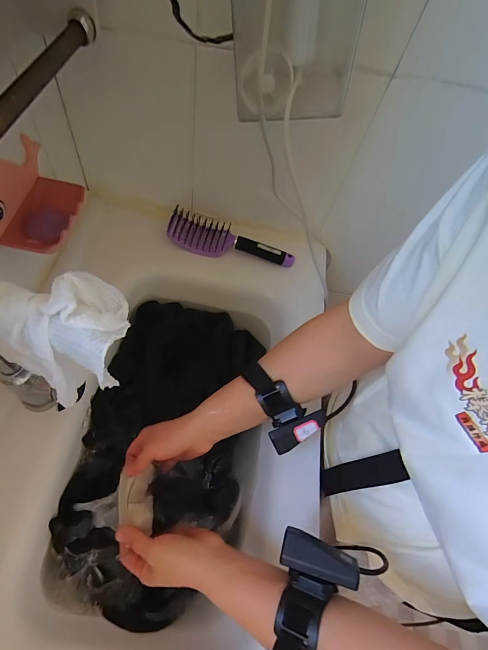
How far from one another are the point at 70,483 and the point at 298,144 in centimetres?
58.0

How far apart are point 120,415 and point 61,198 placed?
12.92 inches

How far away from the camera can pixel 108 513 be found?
363 mm

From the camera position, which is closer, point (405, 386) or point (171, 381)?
point (405, 386)

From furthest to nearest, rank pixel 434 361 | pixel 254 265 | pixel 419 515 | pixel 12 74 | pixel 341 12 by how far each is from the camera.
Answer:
pixel 254 265 > pixel 341 12 > pixel 12 74 > pixel 419 515 > pixel 434 361

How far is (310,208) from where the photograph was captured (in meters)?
0.625

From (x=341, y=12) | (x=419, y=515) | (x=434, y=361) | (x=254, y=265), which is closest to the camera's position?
(x=434, y=361)

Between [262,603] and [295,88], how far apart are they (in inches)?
20.52

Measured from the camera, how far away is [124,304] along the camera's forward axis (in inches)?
10.49

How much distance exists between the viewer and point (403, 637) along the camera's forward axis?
0.245 meters

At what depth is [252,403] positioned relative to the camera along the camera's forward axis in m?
0.373

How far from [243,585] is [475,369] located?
27.4 centimetres

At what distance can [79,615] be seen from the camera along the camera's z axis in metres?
0.342

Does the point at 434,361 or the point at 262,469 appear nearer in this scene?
the point at 434,361

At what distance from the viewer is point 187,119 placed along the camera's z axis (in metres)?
0.600

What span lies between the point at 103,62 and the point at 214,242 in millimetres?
301

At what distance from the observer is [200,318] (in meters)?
0.600

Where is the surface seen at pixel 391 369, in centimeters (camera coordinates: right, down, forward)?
(13.4, 4.4, 31.4)

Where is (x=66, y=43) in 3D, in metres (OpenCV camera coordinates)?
(-0.191, -0.295, 0.359)

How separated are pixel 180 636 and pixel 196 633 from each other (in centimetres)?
1.9

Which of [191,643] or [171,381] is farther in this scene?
[171,381]

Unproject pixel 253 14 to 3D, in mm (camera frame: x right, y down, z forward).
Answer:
(8, -423, 501)

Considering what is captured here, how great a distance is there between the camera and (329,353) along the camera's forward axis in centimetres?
36.5
